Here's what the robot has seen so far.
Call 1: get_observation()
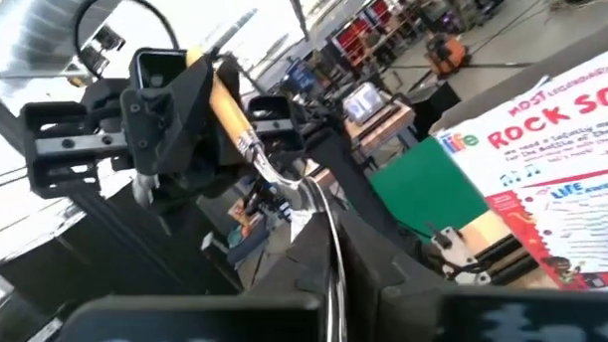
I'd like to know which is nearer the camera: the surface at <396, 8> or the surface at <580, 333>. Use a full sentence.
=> For the surface at <396, 8> versus the surface at <580, 333>, closer to the camera is the surface at <580, 333>.
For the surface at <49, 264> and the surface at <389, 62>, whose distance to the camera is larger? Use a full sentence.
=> From the camera's viewpoint, the farther of the surface at <49, 264> and the surface at <389, 62> is the surface at <389, 62>.
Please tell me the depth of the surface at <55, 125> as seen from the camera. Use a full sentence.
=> Seen from the camera, the surface at <55, 125> lies at a depth of 0.6 feet.
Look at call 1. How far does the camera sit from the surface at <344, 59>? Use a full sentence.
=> In camera coordinates, the surface at <344, 59> has a depth of 15.5 feet.
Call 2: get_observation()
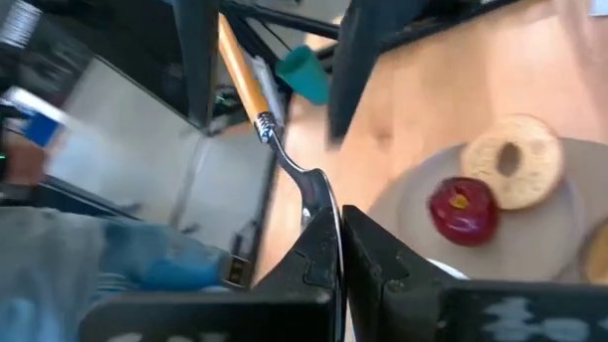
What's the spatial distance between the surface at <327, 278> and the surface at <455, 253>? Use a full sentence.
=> Measured point to point, the surface at <327, 278> and the surface at <455, 253> are 1.2 feet apart.
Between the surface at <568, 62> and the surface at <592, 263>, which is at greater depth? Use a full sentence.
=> Between the surface at <568, 62> and the surface at <592, 263>, the more distant from the lens is the surface at <568, 62>.
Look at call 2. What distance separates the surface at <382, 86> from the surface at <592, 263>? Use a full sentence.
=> The estimated distance from the surface at <592, 263> to the surface at <382, 86> is 1.3 feet.
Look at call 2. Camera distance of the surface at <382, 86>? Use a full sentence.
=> Looking through the camera, the surface at <382, 86> is about 1.9 feet away.
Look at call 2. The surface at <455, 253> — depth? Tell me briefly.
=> The depth of the surface at <455, 253> is 1.2 feet.
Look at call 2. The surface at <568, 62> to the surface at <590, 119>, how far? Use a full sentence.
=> Taking depth into account, the surface at <568, 62> and the surface at <590, 119> are 0.3 feet apart.
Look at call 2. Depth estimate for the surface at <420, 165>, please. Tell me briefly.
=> The surface at <420, 165> is at a depth of 1.5 feet.
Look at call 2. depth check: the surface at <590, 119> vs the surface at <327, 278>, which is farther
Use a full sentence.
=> From the camera's viewpoint, the farther of the surface at <590, 119> and the surface at <327, 278> is the surface at <590, 119>.
